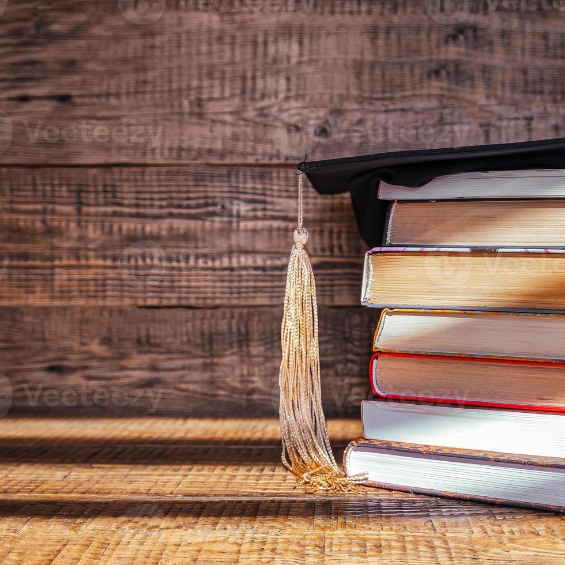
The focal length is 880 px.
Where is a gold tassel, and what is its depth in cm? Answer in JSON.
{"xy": [304, 378], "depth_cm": 69.2}
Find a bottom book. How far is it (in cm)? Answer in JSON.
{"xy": [522, 474], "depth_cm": 60.5}
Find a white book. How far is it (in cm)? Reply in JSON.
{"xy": [531, 425], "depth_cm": 61.2}
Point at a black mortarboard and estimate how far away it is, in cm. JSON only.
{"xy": [470, 159], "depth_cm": 63.0}
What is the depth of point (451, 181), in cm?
64.6
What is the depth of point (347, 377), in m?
0.888
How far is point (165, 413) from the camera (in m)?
0.894
